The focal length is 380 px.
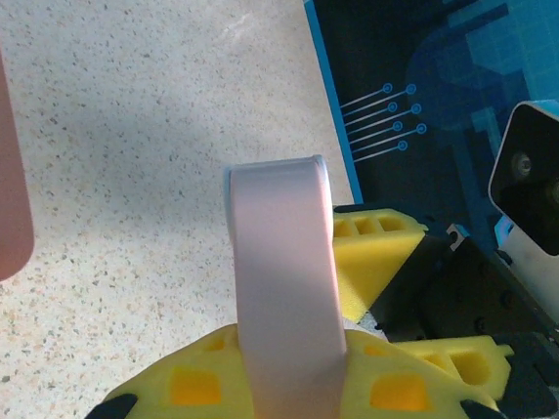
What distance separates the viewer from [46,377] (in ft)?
0.72

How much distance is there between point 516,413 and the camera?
0.310ft

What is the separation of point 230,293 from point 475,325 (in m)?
0.25

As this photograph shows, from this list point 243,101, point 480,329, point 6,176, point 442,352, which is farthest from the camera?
point 243,101

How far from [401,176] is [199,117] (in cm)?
42.4

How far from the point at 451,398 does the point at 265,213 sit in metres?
0.05

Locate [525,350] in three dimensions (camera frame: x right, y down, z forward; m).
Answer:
(0.073, 0.042, 0.110)

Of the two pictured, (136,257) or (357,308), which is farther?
(136,257)

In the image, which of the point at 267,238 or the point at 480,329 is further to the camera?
the point at 480,329

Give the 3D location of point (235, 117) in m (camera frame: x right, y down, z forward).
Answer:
(-0.050, -0.104, 0.436)

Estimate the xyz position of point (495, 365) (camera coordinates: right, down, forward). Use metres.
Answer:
(0.062, 0.045, 0.105)

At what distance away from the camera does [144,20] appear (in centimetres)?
35.6

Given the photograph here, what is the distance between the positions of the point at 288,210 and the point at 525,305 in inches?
3.94

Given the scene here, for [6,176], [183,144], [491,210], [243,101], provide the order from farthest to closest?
[491,210] → [243,101] → [183,144] → [6,176]

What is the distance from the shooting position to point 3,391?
20.3 centimetres

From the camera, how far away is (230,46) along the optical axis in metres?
0.46

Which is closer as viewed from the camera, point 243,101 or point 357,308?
point 357,308

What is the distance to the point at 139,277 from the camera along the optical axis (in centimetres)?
28.6

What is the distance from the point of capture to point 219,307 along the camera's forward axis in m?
0.34

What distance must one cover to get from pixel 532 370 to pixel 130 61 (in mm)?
348

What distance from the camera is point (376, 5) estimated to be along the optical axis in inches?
27.41

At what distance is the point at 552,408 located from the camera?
96mm

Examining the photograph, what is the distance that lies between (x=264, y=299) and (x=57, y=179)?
23.0cm
